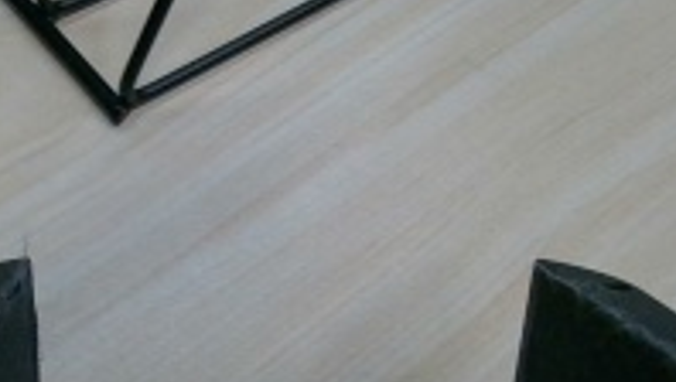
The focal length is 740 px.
Q1. Which one's nearer, the point at (626, 359) or the point at (80, 342)?
A1. the point at (626, 359)

Q2. How far is the point at (626, 359) from the point at (623, 162)?
A2. around 4.6 in

Q3. How far off is the point at (308, 315) from whoever took this picture?
A3. around 5.9 in

Q4. Say the depth of the point at (623, 162).
A4. around 7.5 in

Q5. depth of the point at (93, 83)
A5. around 6.5 in

Q6. Along the viewing direction, how far away is the point at (155, 250)?
A6. around 5.9 in

Q7. Range to the point at (107, 247)?
A7. around 5.8 in

